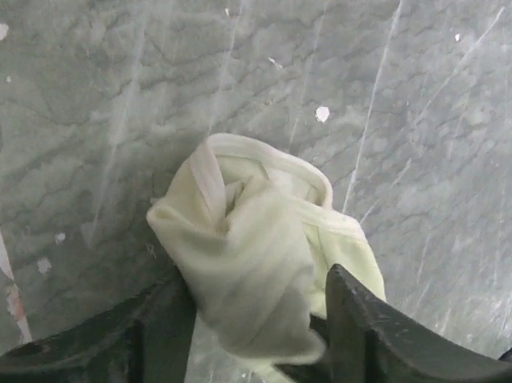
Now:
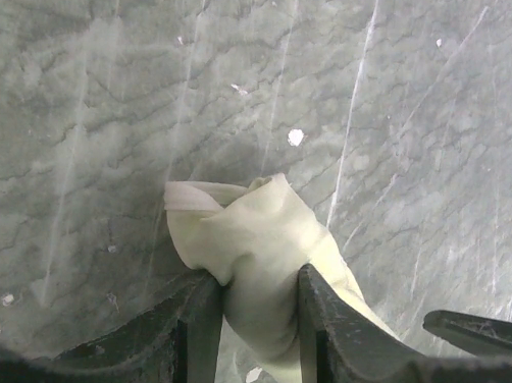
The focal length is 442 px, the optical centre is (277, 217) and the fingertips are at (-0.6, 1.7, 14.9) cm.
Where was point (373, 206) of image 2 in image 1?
[389, 188]
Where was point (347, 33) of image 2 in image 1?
[374, 20]
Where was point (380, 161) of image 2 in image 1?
[397, 145]
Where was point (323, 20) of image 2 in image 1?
[354, 6]
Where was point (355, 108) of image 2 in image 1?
[377, 92]
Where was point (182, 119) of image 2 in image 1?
[223, 86]
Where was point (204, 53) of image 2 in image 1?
[247, 26]
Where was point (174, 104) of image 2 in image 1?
[218, 71]
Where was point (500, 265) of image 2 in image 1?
[502, 260]
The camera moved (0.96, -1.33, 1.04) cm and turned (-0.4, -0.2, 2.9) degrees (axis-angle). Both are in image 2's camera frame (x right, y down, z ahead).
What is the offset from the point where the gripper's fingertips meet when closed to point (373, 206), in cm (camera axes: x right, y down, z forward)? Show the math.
Match in image 1: (389, 188)
Lens distortion: small
Without the rotation = (389, 188) rotated by (0.4, 0.2, -2.9) degrees = (389, 179)
Parallax in y = 179 - 206 = -27 px
Pixels from centre = 179 - 217 = -38 px
Depth = (focal length * move down - pixels from centre * move ahead) / parallax = (442 * (-1.33) - (-38) * 1.04) / (-27) = (-587.86 - (-39.52)) / (-27) = -548.34 / (-27) = 20.3 cm
Right of the camera = (x - centre x) * depth / focal length = (373 - 277) * 20.3 / 442 = 4.4 cm
Down from the camera = (y - centre y) * depth / focal length = (206 - 217) * 20.3 / 442 = -0.5 cm
Offset = (right, down, depth) - fingertips = (4.4, -0.5, 20.3) - (-0.6, 1.7, 14.9) = (5.0, -2.2, 5.4) cm
Would the fingertips close on that exact spot? no
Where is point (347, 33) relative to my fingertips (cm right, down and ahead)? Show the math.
Match in image 1: (374, 20)
Lens distortion: small
Without the rotation = (374, 20) rotated by (0.4, 0.2, -2.9) degrees = (366, 11)
Parallax in y = 11 - 33 = -22 px
Pixels from centre = 11 - 217 = -206 px
Depth = (focal length * move down - pixels from centre * move ahead) / parallax = (442 * (-1.33) - (-206) * 1.04) / (-22) = (-587.86 - (-214.24)) / (-22) = -373.62 / (-22) = 17.0 cm
Right of the camera = (x - centre x) * depth / focal length = (347 - 277) * 17.0 / 442 = 2.7 cm
Down from the camera = (y - centre y) * depth / focal length = (33 - 217) * 17.0 / 442 = -7.1 cm
Offset = (right, down, depth) - fingertips = (2.7, -7.1, 17.0) - (-0.6, 1.7, 14.9) = (3.3, -8.8, 2.1) cm
Would the fingertips close on that exact spot? no
